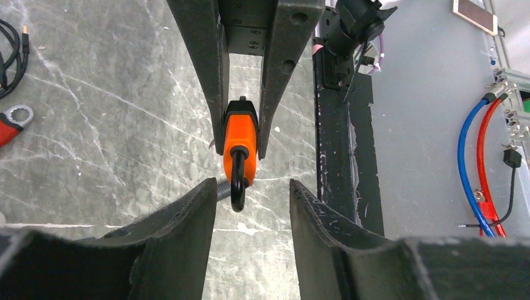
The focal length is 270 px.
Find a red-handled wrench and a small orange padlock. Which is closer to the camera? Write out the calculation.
Red-handled wrench: pixel (14, 128), depth: about 35.5 cm
Small orange padlock: pixel (240, 154), depth: about 15.7 cm
Compare the depths: 15.7 < 35.5
Closer to the camera: small orange padlock
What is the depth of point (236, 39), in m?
0.182
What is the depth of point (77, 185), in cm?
36.8
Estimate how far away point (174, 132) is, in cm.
42.4
